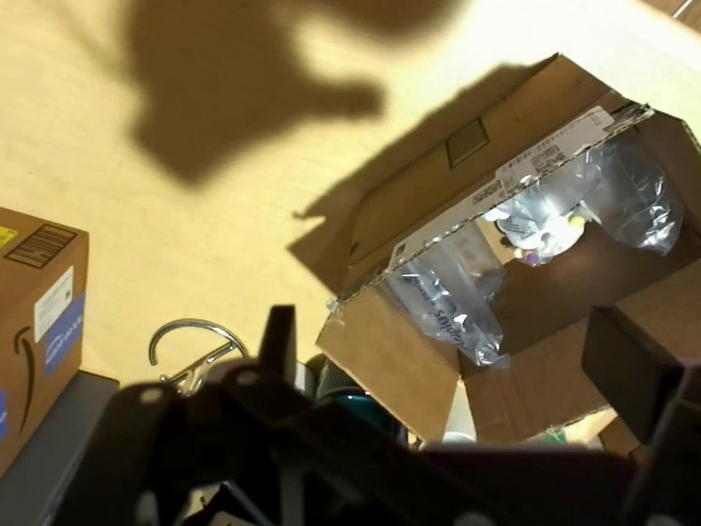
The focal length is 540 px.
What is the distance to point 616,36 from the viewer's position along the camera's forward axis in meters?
0.468

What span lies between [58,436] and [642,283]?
0.643 meters

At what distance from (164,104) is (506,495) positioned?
0.523 meters

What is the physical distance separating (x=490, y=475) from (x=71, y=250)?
23.12 inches

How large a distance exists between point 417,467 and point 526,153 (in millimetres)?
315

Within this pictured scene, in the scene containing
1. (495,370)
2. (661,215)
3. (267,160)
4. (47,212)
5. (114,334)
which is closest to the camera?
(661,215)

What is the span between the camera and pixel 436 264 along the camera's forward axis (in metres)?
0.439

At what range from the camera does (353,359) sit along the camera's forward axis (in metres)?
0.409

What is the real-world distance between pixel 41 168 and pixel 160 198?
0.130 meters

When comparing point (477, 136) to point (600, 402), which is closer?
point (600, 402)

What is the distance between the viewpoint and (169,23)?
0.484m

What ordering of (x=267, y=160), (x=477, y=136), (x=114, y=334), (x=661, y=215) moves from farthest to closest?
1. (x=114, y=334)
2. (x=267, y=160)
3. (x=477, y=136)
4. (x=661, y=215)

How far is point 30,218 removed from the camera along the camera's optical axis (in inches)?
23.30

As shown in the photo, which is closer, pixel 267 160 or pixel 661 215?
pixel 661 215

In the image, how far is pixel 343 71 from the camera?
497 mm

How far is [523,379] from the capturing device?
1.531 feet

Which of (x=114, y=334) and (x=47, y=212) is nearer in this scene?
(x=47, y=212)

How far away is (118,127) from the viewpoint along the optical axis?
0.540 metres

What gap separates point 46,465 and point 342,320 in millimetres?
424

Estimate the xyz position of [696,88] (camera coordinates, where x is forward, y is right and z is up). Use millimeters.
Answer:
(486, 308, 156)

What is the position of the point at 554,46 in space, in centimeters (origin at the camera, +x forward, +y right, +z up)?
(47.5, 17.9, 19.0)

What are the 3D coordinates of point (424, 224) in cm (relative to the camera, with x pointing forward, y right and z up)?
(38.7, 5.3, 2.8)

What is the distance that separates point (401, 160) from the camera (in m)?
0.538
